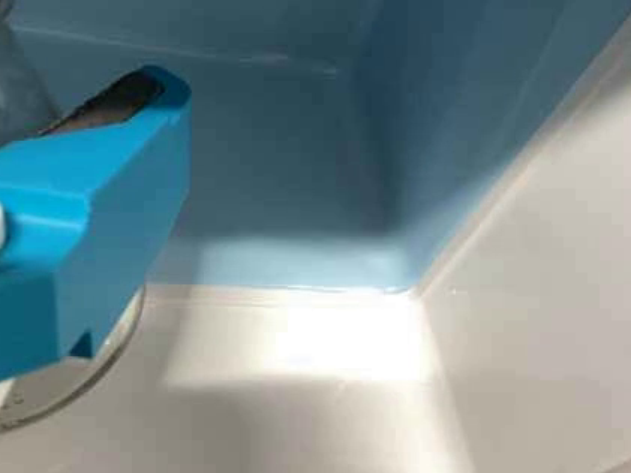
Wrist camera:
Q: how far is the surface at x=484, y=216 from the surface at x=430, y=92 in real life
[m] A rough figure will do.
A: 0.06 m.
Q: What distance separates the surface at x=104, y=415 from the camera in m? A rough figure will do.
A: 0.20 m.
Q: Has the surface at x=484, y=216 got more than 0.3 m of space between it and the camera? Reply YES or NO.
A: NO.
